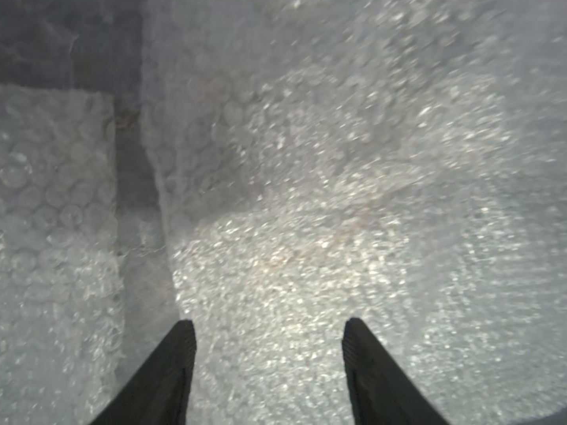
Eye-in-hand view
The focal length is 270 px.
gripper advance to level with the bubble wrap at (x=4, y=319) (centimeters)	3.1
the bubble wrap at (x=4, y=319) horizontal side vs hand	left
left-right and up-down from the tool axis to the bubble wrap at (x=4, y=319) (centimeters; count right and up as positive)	[-13.4, -3.1]
